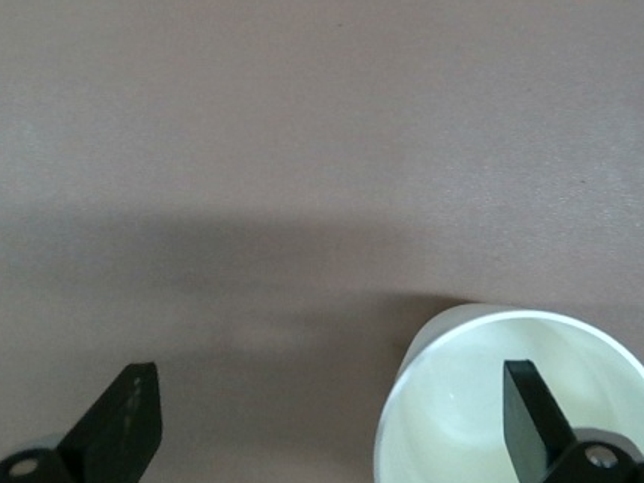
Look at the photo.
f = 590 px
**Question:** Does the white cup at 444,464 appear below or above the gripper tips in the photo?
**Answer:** below

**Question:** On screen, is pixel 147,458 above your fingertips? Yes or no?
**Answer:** no

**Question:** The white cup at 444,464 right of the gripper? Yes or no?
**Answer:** yes

